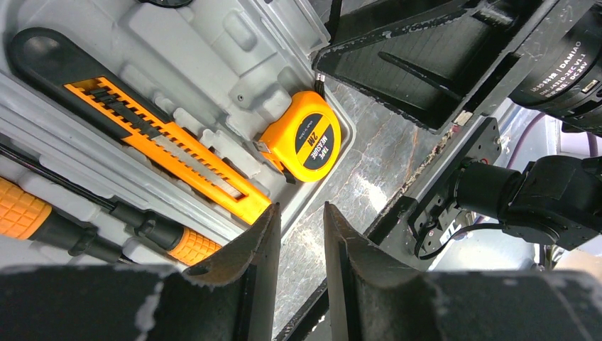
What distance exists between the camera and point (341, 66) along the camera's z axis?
17.2cm

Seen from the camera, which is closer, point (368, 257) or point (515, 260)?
point (368, 257)

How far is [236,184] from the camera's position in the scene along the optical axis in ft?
0.664

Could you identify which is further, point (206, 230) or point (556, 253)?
point (556, 253)

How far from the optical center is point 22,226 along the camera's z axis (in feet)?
0.469

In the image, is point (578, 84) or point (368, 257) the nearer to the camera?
point (368, 257)

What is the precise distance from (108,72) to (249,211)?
0.374ft

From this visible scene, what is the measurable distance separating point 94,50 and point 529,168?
408mm

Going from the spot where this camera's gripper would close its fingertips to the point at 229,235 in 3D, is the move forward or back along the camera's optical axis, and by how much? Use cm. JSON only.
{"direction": "forward", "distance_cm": 6.1}

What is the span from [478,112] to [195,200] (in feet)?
0.573

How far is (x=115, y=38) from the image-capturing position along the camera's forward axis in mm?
162

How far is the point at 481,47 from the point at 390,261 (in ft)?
0.438

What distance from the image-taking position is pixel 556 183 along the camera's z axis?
0.979ft

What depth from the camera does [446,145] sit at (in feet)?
1.258

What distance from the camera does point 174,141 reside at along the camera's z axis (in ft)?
0.582

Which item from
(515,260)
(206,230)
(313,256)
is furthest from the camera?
(515,260)

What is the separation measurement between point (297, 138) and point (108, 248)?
0.131 m

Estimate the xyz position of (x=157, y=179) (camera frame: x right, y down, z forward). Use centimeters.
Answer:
(-8.4, 0.4, 17.3)

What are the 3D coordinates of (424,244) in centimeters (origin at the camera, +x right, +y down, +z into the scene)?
(14.8, 9.1, 38.5)

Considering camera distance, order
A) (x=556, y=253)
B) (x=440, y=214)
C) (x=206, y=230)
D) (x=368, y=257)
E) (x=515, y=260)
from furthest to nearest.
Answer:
(x=515, y=260) > (x=556, y=253) > (x=440, y=214) > (x=206, y=230) > (x=368, y=257)

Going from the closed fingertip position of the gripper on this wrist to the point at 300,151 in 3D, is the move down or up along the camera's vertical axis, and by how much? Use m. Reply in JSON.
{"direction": "up", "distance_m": 0.032}

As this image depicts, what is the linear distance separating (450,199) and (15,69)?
412 mm

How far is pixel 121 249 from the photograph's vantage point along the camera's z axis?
180 millimetres

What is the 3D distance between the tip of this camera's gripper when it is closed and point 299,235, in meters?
0.134

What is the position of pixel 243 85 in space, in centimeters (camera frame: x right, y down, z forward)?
(-4.1, -5.7, 20.2)

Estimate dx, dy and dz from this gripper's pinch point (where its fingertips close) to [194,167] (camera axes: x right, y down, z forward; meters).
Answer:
(-0.067, -0.021, 0.040)

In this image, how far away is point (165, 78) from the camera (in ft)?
0.580
